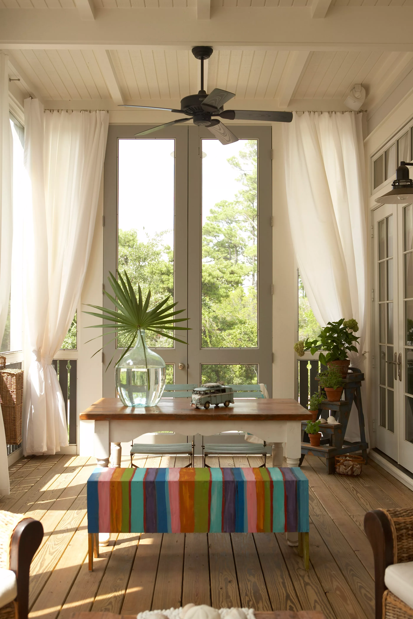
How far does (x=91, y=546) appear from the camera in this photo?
2.55 m

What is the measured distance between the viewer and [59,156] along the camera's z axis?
4867mm

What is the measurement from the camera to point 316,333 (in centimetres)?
501

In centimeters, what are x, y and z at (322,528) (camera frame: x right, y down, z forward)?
(74, 139, 311)

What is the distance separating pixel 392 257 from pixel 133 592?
339 centimetres

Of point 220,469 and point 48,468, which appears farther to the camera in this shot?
point 48,468

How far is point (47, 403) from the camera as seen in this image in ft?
15.1

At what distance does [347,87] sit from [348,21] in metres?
1.16

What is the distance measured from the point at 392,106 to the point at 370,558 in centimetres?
363

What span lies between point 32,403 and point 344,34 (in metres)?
4.02

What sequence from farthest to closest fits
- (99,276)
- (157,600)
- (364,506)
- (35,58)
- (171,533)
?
(99,276), (35,58), (364,506), (171,533), (157,600)

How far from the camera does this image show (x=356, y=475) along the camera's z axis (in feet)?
13.6

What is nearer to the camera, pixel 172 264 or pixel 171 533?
pixel 171 533

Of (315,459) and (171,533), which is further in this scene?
(315,459)

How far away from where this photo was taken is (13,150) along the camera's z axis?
4.29 m

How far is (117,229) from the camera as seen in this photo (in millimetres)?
4988

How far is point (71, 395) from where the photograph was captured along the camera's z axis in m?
4.98

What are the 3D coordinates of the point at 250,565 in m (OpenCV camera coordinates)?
(0.24, 1.38, 2.64)

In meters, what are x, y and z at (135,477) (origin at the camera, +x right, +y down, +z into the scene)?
(-0.37, 0.88, 2.56)

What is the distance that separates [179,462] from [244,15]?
378 centimetres

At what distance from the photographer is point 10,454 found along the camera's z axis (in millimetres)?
4379

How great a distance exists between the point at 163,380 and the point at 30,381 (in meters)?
2.10

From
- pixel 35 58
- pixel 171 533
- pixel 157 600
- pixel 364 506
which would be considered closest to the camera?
pixel 157 600
